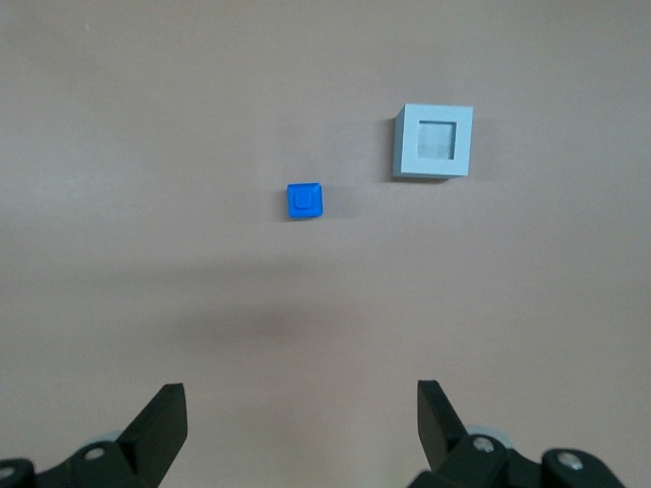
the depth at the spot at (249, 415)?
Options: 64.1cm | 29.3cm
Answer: 64.1cm
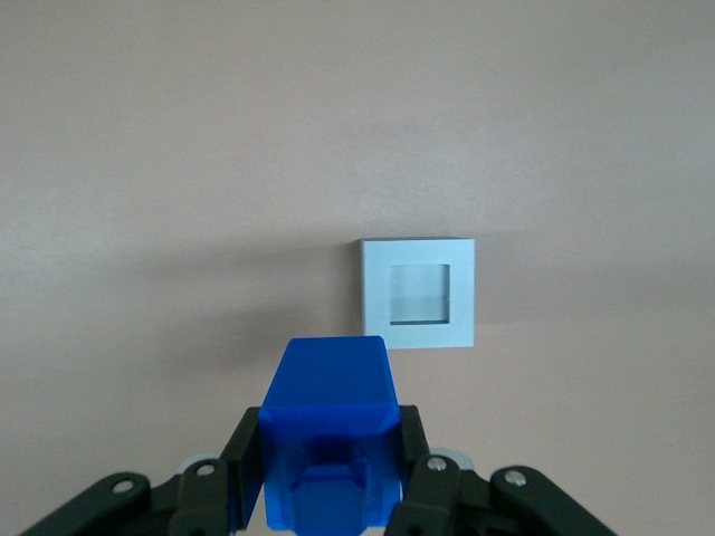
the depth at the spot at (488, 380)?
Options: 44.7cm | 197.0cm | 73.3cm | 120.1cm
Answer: 44.7cm
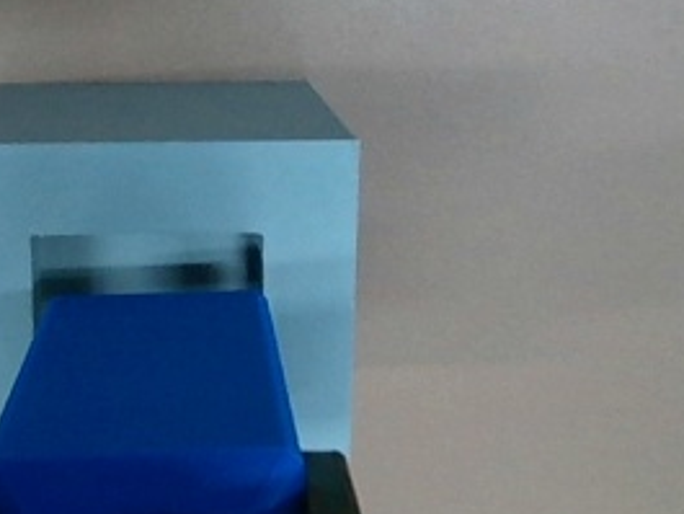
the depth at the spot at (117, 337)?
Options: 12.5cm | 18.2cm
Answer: 18.2cm
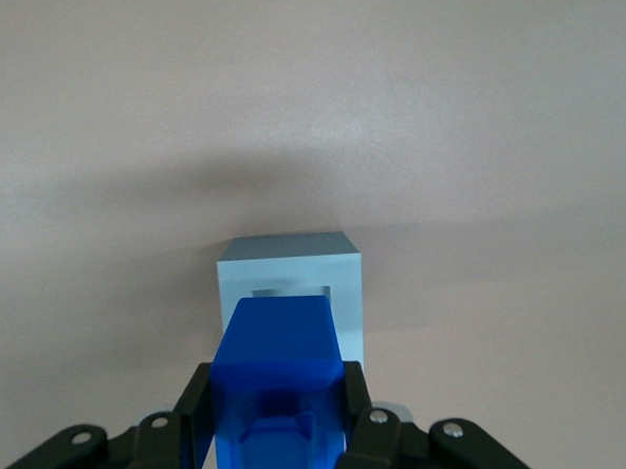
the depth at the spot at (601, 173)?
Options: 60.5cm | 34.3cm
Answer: 34.3cm
